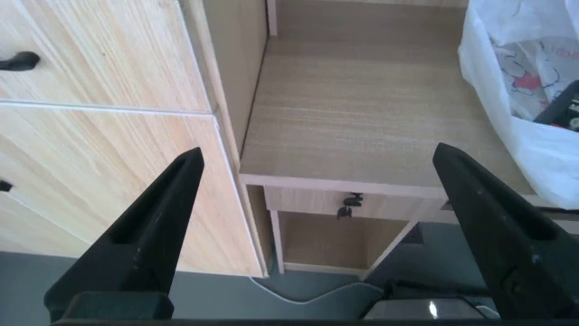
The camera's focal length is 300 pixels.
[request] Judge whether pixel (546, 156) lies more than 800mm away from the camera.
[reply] no
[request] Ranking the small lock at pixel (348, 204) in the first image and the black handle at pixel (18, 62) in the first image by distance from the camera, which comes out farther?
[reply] the small lock
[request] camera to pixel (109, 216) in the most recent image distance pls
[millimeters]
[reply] 622mm
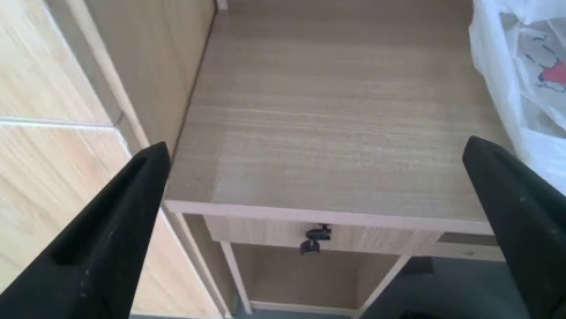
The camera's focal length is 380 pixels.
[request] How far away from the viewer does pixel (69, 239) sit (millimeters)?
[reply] 86mm
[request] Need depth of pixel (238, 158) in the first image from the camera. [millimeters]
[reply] 421mm
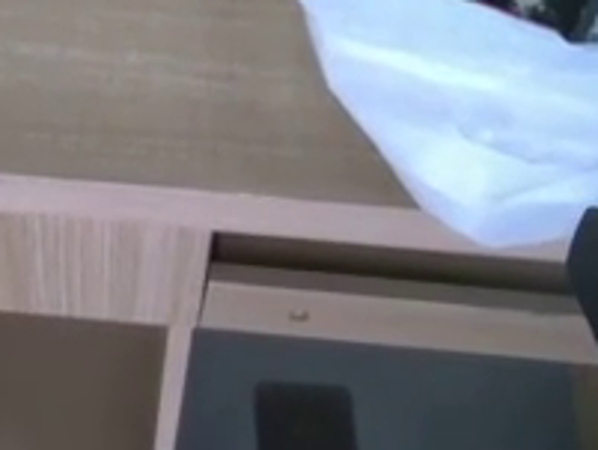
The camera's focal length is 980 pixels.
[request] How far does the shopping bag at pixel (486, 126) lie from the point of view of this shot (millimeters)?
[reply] 433mm
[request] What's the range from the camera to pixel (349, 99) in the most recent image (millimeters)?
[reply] 439mm
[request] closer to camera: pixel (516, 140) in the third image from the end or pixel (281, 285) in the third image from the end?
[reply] pixel (516, 140) in the third image from the end
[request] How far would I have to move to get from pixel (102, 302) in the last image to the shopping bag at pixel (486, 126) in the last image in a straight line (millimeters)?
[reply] 246mm
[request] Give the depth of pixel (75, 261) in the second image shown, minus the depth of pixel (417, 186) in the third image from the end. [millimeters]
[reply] -326mm
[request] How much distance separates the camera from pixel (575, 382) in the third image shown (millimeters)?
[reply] 1308mm
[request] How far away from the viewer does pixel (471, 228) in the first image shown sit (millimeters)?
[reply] 104mm
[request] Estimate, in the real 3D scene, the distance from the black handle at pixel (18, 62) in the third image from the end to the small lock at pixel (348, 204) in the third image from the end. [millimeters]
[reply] 418mm
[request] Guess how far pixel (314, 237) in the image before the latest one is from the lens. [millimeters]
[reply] 439mm
